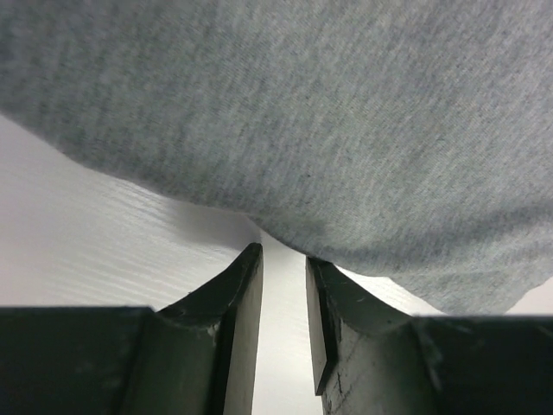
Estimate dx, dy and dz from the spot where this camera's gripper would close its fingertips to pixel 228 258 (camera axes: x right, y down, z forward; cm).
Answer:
(-2.4, 0.5, 0.5)

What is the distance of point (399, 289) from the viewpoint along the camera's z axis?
0.19 metres

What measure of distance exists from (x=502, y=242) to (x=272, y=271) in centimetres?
10.0

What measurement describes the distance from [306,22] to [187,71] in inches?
1.27

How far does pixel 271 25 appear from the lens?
0.273 ft

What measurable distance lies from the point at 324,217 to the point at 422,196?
0.04 metres

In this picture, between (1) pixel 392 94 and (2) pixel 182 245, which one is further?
(2) pixel 182 245

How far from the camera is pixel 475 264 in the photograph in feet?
0.46

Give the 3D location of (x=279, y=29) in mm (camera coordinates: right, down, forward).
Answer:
(0, -44, 84)

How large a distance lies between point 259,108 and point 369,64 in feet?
0.11

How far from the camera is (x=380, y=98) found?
10.0 centimetres

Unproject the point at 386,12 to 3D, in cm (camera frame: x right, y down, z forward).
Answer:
(2.8, -5.1, 8.9)

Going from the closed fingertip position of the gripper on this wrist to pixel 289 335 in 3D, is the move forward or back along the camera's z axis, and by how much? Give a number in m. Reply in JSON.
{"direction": "forward", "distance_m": 0.040}

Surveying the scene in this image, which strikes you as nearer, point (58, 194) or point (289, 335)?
point (58, 194)

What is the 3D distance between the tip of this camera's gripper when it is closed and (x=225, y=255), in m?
0.03

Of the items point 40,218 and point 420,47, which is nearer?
point 420,47

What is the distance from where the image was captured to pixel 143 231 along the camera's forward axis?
0.14m

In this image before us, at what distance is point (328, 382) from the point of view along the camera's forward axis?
66 mm

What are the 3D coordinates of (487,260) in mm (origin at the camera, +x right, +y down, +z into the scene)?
(88, 23, 142)

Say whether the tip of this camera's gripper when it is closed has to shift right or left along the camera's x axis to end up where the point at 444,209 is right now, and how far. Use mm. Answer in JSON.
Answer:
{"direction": "right", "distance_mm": 61}

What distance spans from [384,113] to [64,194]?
0.12 metres

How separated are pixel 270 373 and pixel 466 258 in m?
0.13

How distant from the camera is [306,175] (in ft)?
0.35

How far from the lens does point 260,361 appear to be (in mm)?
196

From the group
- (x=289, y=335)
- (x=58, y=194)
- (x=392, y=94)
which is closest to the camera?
(x=392, y=94)

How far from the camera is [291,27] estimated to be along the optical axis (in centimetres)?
8.4

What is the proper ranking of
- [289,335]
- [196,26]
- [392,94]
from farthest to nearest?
[289,335]
[392,94]
[196,26]
